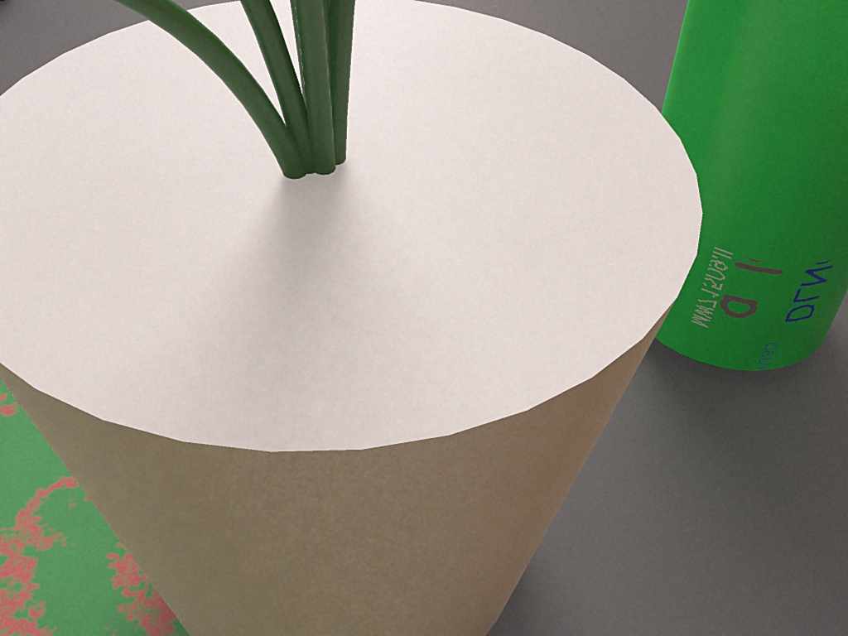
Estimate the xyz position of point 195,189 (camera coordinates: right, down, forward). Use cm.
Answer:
(-3.8, -2.1, 15.4)

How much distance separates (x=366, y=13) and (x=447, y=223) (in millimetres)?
74

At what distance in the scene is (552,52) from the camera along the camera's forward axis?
0.191m

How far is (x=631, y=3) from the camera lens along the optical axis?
47.0 centimetres

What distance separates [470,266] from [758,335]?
15.6 cm

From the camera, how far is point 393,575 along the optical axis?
0.152 metres

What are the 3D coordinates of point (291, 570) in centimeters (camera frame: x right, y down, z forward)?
(-2.1, 3.9, 14.6)

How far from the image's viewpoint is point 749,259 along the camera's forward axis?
0.252 meters

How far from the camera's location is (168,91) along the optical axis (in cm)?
17.5

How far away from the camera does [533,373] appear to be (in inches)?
4.97

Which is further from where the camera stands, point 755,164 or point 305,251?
point 755,164

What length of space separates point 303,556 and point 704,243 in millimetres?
159

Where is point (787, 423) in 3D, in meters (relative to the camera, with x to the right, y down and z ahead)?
(0.106, 0.031, 0.273)

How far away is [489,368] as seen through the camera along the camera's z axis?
0.127 meters

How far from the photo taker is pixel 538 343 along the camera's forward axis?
5.13 inches

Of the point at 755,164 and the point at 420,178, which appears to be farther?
the point at 755,164

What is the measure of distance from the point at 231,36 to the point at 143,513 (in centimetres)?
10.0

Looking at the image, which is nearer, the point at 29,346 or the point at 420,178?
the point at 29,346

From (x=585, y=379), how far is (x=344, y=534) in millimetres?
42

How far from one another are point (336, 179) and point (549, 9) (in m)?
0.340

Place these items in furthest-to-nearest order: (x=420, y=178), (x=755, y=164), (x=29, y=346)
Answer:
(x=755, y=164) > (x=420, y=178) > (x=29, y=346)

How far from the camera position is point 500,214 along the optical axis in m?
0.151

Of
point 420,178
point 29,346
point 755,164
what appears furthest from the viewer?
point 755,164
